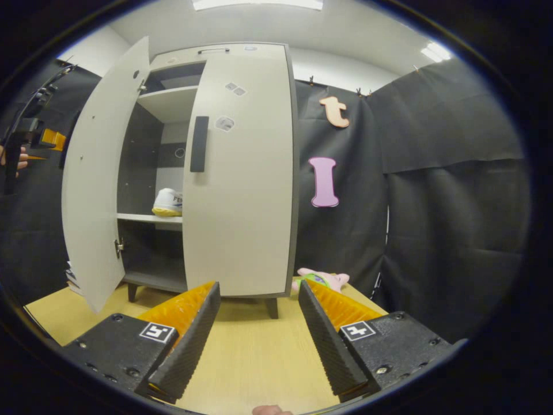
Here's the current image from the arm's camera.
Of pixel 247,128 and pixel 352,276, which lies nearer to the camera?
pixel 247,128
Give me the depth of pixel 118,151. (Unit: centimetres) Just the number.
35.4
I'd like to know which is nearer the camera: pixel 251,107 or pixel 331,80.
pixel 251,107
How far is pixel 117,244 from me, looking through this camera (centimetres)? Just the number.
36.2
Roughly how far is pixel 251,107 from pixel 118,151 in the actual scene (centimetres)? Just the number.
39.8
